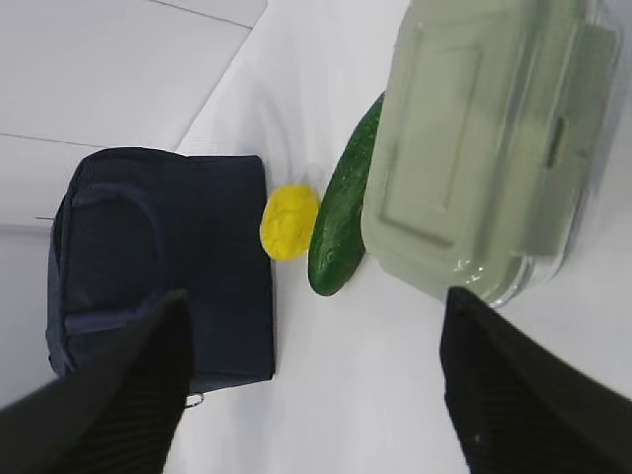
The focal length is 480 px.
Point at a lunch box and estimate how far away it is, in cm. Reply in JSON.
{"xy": [474, 138], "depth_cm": 19.5}
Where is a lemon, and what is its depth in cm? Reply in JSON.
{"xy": [288, 222], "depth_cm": 39.9}
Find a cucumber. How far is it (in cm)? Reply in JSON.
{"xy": [341, 211], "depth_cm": 32.1}
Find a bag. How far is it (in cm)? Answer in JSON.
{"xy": [157, 258], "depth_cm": 39.2}
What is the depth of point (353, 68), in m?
0.39
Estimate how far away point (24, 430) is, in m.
0.07
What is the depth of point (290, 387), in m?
0.44
